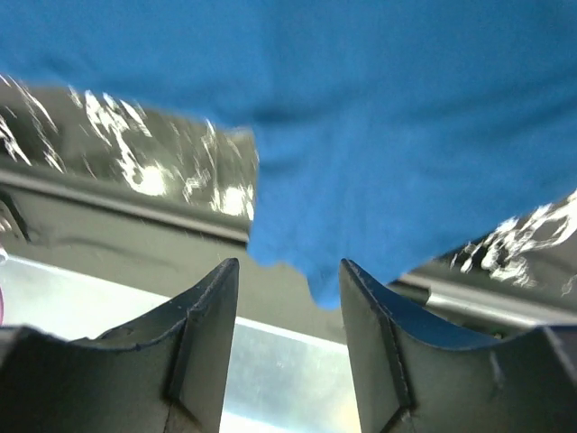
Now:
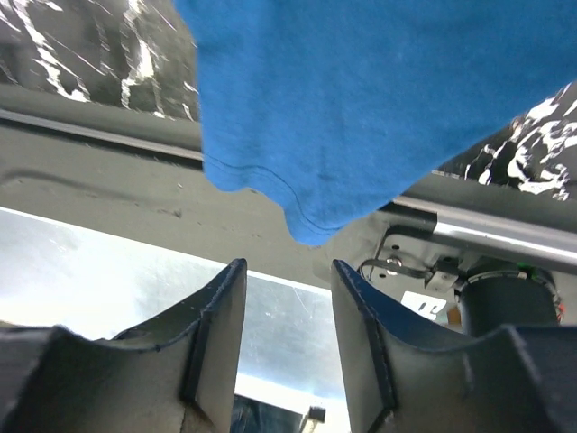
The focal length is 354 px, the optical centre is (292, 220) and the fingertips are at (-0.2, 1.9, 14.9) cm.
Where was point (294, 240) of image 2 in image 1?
[312, 304]
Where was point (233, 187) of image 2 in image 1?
[269, 262]
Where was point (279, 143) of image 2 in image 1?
[311, 233]
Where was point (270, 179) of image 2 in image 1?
[298, 257]
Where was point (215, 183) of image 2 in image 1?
[257, 260]
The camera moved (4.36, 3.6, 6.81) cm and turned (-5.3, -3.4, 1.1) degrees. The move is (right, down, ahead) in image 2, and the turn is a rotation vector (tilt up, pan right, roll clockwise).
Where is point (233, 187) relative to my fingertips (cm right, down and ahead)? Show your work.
In image 1: (269, 262)
Lens distortion: small
With the camera's turn undone = (269, 262) rotated by (5.3, 3.4, -1.1) degrees = (291, 229)
Shift in x = 291 - 233 = 58 px
Pixels from centre = 291 - 292 = -1 px
Depth = (focal length * move right - pixels from centre * move ahead) / shift = (354 * 4.36 - (-1) * 6.81) / 58 = (1543.44 - (-6.81)) / 58 = 1550.25 / 58 = 26.7 cm
Right of the camera = (x - centre x) * depth / focal length = (233 - 292) * 26.7 / 354 = -4.5 cm
Down from the camera = (y - centre y) * depth / focal length = (187 - 220) * 26.7 / 354 = -2.5 cm
Offset = (right, down, depth) - fingertips = (-4.5, -2.5, 26.7) - (-0.2, 1.9, 14.9) = (-4.3, -4.4, 11.8) cm
If I closed now, would that point be between the fingertips? no
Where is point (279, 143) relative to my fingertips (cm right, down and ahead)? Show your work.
In image 1: (311, 233)
Lens distortion: small
With the camera's turn undone = (311, 233) rotated by (5.3, 3.4, -1.1) degrees = (332, 200)
Shift in y = 200 - 143 = 57 px
Pixels from centre = 200 - 220 = -20 px
Depth = (focal length * move down - pixels from centre * move ahead) / shift = (354 * 3.6 - (-20) * 6.81) / 57 = (1274.4 - (-136.2)) / 57 = 1410.6 / 57 = 24.7 cm
Right of the camera = (x - centre x) * depth / focal length = (279 - 292) * 24.7 / 354 = -0.9 cm
Down from the camera = (y - centre y) * depth / focal length = (143 - 220) * 24.7 / 354 = -5.4 cm
Offset = (right, down, depth) - fingertips = (-0.9, -5.4, 24.7) - (-0.2, 1.9, 14.9) = (-0.7, -7.3, 9.8) cm
If I closed now, would that point be between the fingertips? no
